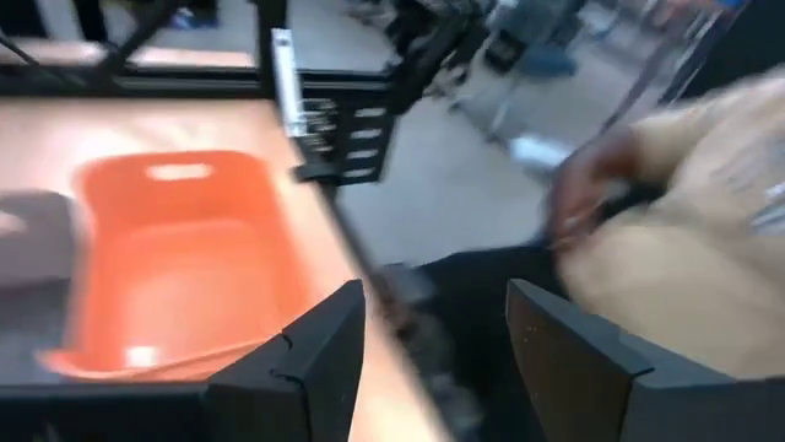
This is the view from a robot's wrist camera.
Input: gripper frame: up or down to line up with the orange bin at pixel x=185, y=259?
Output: down
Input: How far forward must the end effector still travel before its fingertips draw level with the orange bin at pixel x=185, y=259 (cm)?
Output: 23.3
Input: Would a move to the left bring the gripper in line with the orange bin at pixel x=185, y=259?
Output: Yes
